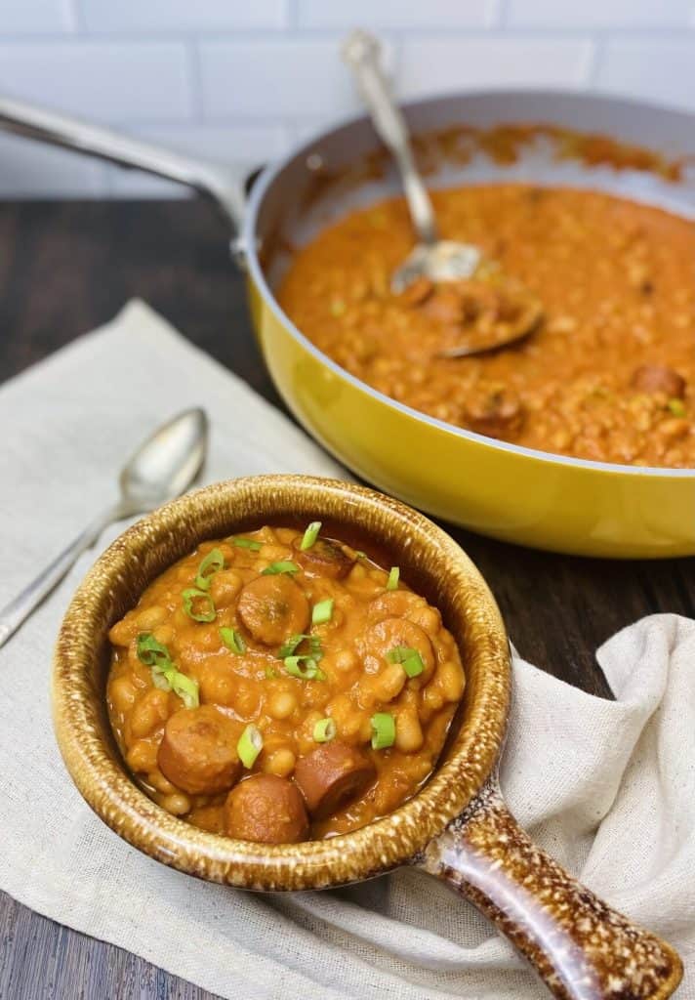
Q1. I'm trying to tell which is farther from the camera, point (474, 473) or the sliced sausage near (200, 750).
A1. point (474, 473)

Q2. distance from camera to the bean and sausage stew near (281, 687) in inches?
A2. approximately 16.9 in

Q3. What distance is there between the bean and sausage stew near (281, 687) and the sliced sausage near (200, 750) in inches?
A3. approximately 1.4 in

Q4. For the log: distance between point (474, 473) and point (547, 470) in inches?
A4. approximately 1.0 in

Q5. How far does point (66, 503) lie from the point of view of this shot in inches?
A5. approximately 21.7 in

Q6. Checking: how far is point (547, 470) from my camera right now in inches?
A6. approximately 18.6 in

